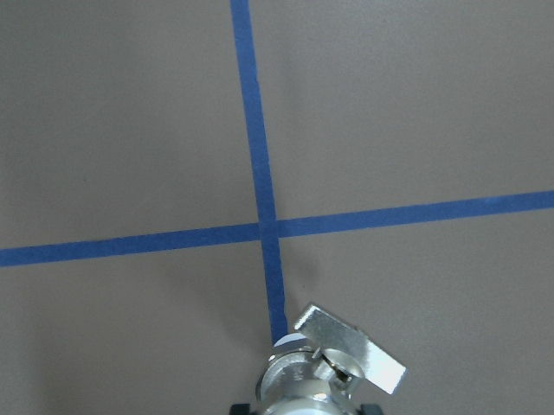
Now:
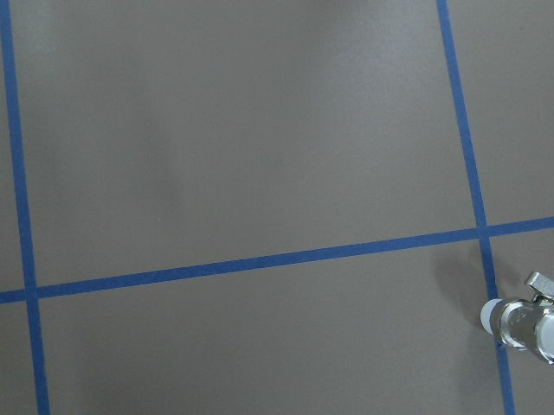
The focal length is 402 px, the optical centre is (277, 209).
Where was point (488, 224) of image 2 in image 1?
[278, 218]
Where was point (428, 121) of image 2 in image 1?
[184, 42]
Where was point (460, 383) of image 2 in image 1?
out of view
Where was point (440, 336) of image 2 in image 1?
[190, 389]
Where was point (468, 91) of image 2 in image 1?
out of view
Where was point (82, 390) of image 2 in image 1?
out of view
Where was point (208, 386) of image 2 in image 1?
out of view
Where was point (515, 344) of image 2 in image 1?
out of view
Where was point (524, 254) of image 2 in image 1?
[335, 268]
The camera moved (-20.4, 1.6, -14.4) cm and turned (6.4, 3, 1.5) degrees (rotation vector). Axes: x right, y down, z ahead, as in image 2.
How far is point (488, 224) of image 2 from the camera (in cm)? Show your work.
In image 1: (278, 218)
Lens distortion: small
With the camera's turn undone = (278, 218) rotated by (-6.4, -3, -1.5) degrees = (258, 264)
Shift in x = 258 - 488 = -230 px
Pixels from centre = 258 - 277 = -19 px
Depth = (focal length · move right - pixels from centre · move ahead) / shift = (402 · (-20.4) - (-19) · (-14.4)) / (-230) = (-8200.8 - 273.6) / (-230) = -8474.4 / (-230) = 36.8 cm
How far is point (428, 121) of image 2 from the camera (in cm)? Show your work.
In image 1: (184, 42)
Lens distortion: small
With the camera's turn undone = (184, 42) rotated by (-6.4, -3, -1.5) degrees = (162, 93)
Shift in x = 162 - 428 = -266 px
Pixels from centre = 162 - 277 = -115 px
Depth = (focal length · move right - pixels from centre · move ahead) / shift = (402 · (-20.4) - (-115) · (-14.4)) / (-266) = (-8200.8 - 1656) / (-266) = -9856.8 / (-266) = 37.1 cm
